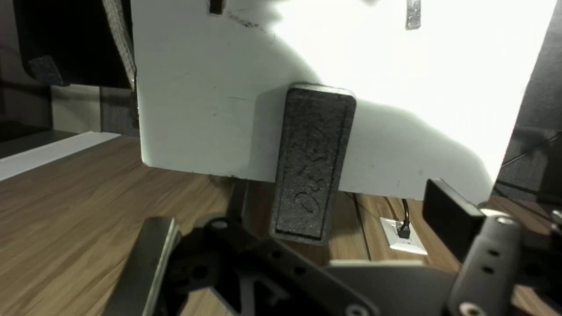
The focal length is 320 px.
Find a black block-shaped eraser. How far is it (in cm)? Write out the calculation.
Pixel: (313, 162)
Edges: (278, 157), (341, 169)
Apparent span = sqrt((341 - 278)**2 + (169 - 157)**2) = 64 px
Real span ~ 4.7 cm
Depth = focal length * real span / apparent span = 320 * 4.7 / 64 = 23.5 cm
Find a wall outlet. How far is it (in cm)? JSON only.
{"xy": [402, 237], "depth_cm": 81.4}
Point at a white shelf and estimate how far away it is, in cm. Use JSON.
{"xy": [197, 113], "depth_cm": 27.9}
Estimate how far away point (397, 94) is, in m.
0.252
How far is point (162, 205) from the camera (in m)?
0.801
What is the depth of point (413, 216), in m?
0.946
